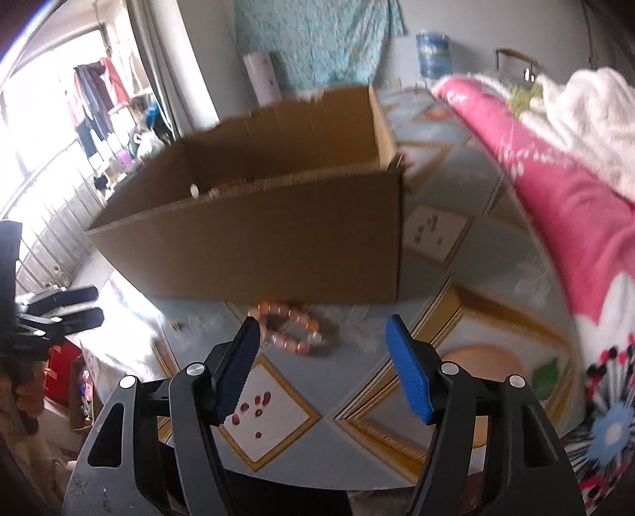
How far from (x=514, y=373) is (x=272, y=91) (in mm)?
2086

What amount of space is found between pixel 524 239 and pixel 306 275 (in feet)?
0.621

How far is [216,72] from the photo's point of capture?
4.196ft

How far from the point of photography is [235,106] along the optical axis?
1.570 metres

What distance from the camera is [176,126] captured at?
1385 mm

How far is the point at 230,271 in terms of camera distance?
161 millimetres

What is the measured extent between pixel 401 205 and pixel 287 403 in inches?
5.42

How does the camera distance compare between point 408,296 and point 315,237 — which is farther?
point 408,296

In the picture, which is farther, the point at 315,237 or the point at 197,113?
the point at 197,113

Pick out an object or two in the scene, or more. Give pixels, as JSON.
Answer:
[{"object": "pink floral blanket", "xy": [564, 206]}]

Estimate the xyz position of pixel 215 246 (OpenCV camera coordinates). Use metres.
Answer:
(-0.067, -0.009, 0.140)

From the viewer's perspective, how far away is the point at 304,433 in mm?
125

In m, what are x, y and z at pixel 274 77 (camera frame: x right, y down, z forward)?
(-0.394, -1.444, 1.503)

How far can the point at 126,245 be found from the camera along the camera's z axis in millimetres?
156

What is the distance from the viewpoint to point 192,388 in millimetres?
61

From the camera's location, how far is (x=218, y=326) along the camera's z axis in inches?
7.60

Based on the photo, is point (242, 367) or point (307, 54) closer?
point (242, 367)

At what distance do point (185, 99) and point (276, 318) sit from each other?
6.404 feet
